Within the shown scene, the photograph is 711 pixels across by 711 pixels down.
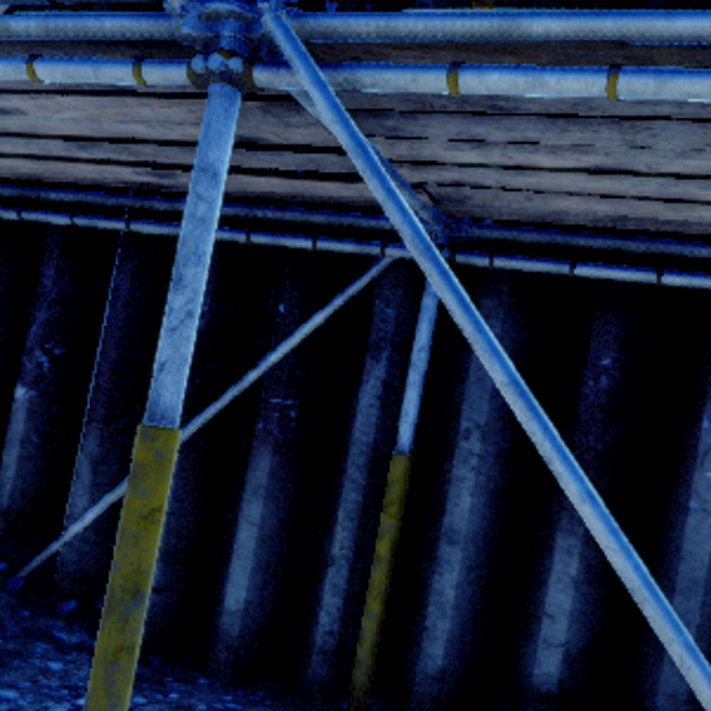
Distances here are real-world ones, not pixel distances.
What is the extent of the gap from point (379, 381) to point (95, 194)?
5.94ft

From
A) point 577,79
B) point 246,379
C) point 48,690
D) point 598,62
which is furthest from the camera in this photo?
point 246,379

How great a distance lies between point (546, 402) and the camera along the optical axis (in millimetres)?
3237

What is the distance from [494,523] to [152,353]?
6.70 ft

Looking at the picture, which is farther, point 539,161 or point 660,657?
point 660,657

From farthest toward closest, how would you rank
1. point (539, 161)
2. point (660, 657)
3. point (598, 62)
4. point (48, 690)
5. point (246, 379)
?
point (246, 379)
point (48, 690)
point (660, 657)
point (539, 161)
point (598, 62)

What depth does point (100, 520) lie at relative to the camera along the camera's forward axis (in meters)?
4.08

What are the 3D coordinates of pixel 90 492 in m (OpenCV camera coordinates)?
(-1.29, 0.72, 4.08)

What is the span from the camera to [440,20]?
67.9 inches

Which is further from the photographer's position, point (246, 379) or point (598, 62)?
point (246, 379)

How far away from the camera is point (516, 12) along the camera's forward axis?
1.65 m

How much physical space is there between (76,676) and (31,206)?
264cm

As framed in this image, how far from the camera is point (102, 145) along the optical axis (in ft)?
11.1

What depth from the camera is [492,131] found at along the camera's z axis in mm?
2289

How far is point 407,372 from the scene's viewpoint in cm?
348

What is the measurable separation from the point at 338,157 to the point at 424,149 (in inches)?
16.6

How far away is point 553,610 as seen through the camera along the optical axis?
293cm

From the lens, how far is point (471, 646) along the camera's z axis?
10.3 feet

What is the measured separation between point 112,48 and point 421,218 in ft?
4.25

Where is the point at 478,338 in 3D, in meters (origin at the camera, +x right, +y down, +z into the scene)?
(0.26, -0.03, 1.51)

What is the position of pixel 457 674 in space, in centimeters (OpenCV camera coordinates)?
(45, 138, 312)

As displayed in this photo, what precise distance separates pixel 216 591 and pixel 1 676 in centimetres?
93

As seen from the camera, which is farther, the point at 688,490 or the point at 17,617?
the point at 17,617
